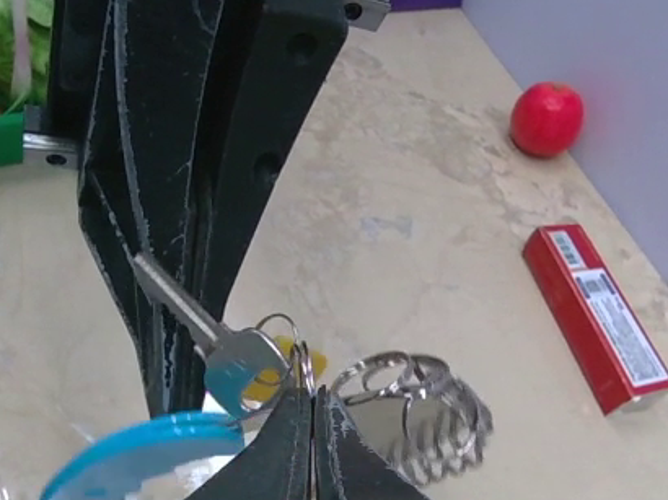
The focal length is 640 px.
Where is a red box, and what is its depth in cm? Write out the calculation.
Position in the image: (626, 373)
Edge pixels: (539, 228), (644, 406)
Size in pixels = √((644 − 539)² + (406 − 228)²) = 207 px
True size ≈ 19.0 cm
Distance = focal length × true size / size in pixels = 640 × 19.0 / 207 = 58.7 cm
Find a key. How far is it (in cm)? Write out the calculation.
Position in the image: (238, 355)
Edge pixels: (134, 260), (254, 380)
Size in pixels = √((254 − 134)² + (380 − 260)²) = 170 px
True size ≈ 4.4 cm
Distance = focal length × true size / size in pixels = 640 × 4.4 / 170 = 16.6 cm
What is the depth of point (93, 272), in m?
0.56
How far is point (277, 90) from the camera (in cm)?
15.4
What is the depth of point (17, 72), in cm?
56.7
